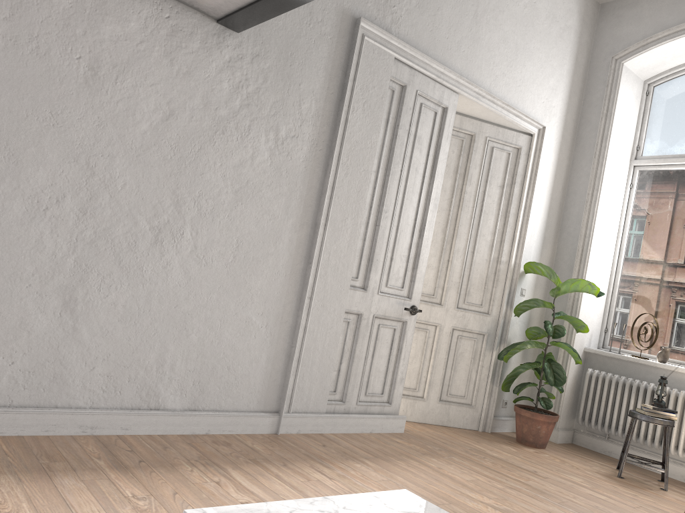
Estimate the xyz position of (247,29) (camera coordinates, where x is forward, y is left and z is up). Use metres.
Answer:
(3.64, 0.58, 1.42)

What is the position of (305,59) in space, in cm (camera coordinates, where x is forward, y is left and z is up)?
(392, 25, 134)

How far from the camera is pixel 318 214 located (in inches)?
161

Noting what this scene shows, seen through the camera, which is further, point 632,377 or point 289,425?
point 632,377

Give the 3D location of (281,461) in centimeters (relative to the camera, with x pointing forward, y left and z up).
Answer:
(343, 35, -116)

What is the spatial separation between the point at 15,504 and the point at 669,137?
6111 mm

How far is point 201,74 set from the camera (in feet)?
11.4

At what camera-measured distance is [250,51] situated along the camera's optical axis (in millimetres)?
3665

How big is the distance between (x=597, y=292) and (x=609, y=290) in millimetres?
982

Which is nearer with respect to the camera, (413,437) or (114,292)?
(114,292)

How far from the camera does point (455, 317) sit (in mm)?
5391

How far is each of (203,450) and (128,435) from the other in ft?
1.43

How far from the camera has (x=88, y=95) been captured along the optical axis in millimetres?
3102

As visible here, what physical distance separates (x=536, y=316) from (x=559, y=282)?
61 cm

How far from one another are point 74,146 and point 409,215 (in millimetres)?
2535

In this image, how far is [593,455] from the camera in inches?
211

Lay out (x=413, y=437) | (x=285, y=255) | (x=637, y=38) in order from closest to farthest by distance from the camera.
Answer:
(x=285, y=255)
(x=413, y=437)
(x=637, y=38)

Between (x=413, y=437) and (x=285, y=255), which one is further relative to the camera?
(x=413, y=437)

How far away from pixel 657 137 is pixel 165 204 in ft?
16.2

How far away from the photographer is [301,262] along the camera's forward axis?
4.05m

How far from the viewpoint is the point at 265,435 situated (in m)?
3.91

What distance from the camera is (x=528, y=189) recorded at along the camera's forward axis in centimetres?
559

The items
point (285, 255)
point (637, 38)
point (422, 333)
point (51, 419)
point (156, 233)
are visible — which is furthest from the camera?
point (637, 38)
